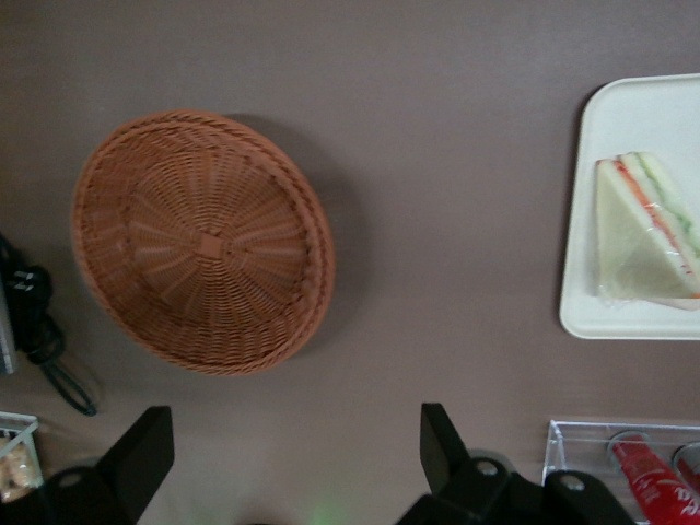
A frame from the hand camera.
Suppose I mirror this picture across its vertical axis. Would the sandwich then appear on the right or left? left
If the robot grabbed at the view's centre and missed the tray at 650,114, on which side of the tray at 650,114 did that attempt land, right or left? left
